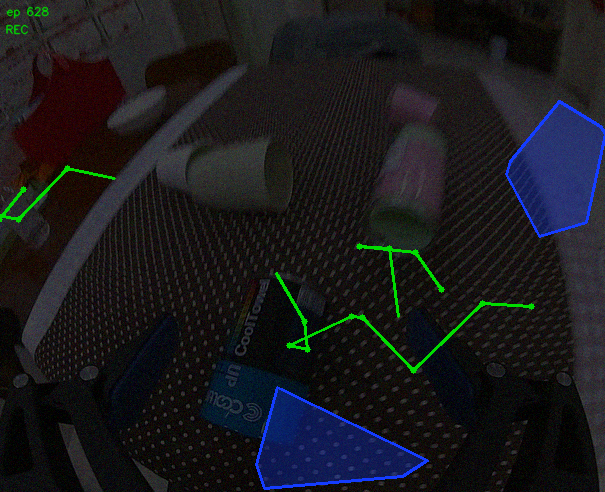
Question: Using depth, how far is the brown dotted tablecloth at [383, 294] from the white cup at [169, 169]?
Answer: 29.0 centimetres

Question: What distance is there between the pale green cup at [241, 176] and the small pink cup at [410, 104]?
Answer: 24.8 centimetres

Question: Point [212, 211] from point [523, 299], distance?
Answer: 35.3 centimetres

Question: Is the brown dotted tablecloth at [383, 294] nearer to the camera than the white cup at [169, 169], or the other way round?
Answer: the brown dotted tablecloth

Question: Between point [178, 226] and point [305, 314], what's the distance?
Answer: 22.3 centimetres

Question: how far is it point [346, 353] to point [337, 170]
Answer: 21.8 centimetres

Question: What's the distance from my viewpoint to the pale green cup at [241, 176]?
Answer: 26.5 centimetres

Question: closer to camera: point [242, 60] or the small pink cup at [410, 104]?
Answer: the small pink cup at [410, 104]

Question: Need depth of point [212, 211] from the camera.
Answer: 33.1 centimetres

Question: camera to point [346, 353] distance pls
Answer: 21.3 centimetres

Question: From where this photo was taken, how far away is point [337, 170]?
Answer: 33.9 centimetres

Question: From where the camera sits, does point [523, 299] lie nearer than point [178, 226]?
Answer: yes

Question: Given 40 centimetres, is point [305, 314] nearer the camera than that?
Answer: yes

